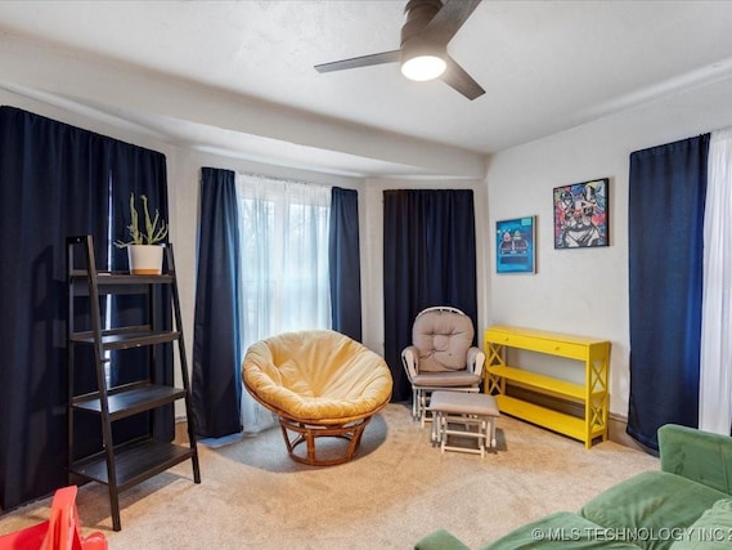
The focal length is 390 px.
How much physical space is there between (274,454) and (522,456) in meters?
1.81

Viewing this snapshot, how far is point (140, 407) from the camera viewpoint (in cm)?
218

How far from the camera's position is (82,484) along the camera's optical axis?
2.39 meters

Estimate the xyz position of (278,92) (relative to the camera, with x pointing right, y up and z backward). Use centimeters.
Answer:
(-59, 122, -260)

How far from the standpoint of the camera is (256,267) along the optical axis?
3405 millimetres

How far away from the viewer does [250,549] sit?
188 cm

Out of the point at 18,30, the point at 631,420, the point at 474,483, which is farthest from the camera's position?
the point at 631,420

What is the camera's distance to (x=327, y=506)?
2.23 meters

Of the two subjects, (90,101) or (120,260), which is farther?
(120,260)

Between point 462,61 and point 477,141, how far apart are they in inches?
59.6

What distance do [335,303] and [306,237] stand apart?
710 millimetres

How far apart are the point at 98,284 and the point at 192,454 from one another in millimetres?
1175

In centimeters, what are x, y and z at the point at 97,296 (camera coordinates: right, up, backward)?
(-143, -12, -205)

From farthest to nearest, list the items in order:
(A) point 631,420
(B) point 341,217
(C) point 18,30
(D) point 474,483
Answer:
1. (B) point 341,217
2. (A) point 631,420
3. (D) point 474,483
4. (C) point 18,30

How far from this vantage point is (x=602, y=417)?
313 centimetres

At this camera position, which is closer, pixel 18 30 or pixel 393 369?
pixel 18 30

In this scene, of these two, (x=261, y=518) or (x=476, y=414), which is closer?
(x=261, y=518)

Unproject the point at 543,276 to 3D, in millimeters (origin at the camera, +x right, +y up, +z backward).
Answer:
(1652, -10, -3702)

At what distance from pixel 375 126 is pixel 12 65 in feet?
7.61

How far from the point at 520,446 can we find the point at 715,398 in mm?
1271

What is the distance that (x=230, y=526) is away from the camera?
2.04m

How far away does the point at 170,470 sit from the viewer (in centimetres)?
259

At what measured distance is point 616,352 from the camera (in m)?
3.15
